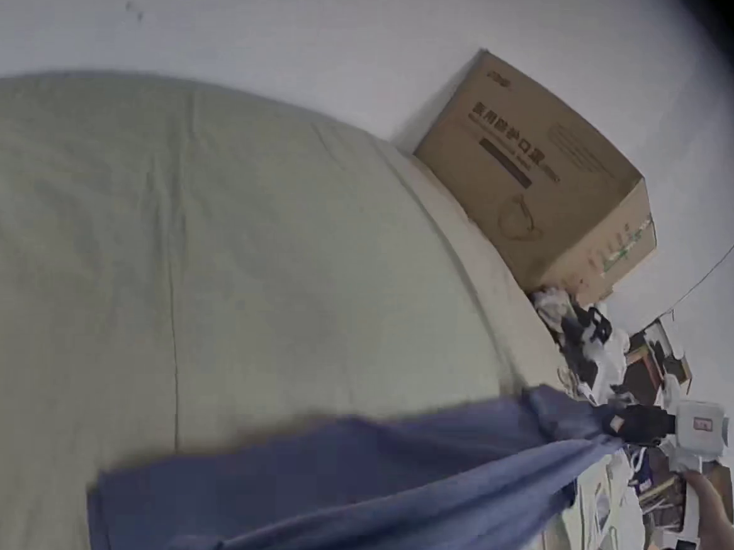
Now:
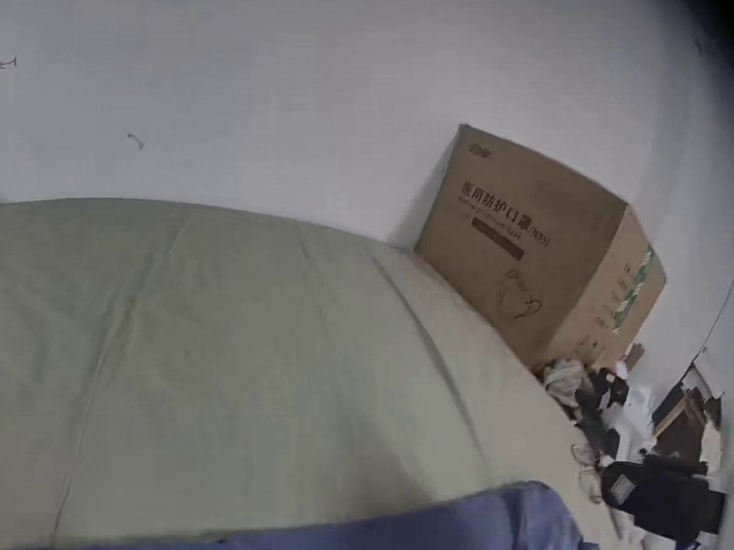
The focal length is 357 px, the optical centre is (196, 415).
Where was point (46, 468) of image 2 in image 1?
[140, 376]
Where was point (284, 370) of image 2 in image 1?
[347, 265]
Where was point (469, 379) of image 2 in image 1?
[484, 292]
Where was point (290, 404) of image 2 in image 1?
[362, 301]
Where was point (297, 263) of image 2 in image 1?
[321, 154]
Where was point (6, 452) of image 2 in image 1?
[80, 361]
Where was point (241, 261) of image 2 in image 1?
[268, 145]
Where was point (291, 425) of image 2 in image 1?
[368, 323]
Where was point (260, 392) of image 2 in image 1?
[334, 287]
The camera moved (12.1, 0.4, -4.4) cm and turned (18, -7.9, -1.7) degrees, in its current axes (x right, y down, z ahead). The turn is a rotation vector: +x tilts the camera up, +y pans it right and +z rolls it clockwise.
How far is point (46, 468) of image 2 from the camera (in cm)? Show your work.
Match in image 1: (140, 376)
Lens distortion: too large to triangulate
Depth ≈ 28.1 cm
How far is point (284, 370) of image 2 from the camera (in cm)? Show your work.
Match in image 1: (347, 265)
Lens distortion: too large to triangulate
Depth ≈ 40.9 cm
